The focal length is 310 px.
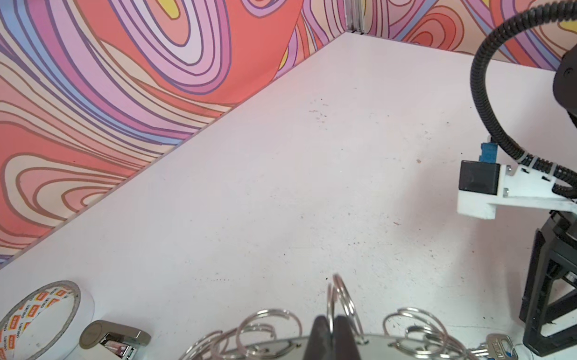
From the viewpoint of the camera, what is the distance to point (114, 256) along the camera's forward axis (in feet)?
1.53

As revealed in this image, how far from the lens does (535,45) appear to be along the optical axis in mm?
554

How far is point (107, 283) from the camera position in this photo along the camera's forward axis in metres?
0.44

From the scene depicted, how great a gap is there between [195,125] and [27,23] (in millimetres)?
274

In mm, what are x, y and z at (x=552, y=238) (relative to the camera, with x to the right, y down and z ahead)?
(188, 39, 202)

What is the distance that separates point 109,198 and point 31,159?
11.1 cm

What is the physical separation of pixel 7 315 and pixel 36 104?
25.9cm

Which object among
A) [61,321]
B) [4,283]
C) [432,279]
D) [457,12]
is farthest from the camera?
[457,12]

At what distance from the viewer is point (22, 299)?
45.6 cm

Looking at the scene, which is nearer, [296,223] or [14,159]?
[296,223]

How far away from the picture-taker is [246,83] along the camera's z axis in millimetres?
697

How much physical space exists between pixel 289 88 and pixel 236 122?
135 millimetres

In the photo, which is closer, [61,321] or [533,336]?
[533,336]

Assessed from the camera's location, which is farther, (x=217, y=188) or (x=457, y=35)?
(x=457, y=35)

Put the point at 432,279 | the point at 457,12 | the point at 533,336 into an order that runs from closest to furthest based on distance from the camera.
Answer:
the point at 533,336 < the point at 432,279 < the point at 457,12

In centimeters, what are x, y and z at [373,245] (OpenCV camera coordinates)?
(10.3, 7.2, 36.9)

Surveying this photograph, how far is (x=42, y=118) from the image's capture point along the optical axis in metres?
0.50

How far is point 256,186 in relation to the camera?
48.6 centimetres

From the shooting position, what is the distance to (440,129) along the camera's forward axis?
0.47 meters

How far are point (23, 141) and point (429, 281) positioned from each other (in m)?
0.57

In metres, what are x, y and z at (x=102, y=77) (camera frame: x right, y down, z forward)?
(-0.285, -0.153, 0.528)

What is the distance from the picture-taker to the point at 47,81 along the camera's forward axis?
0.49 metres

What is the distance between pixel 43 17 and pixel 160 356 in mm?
438
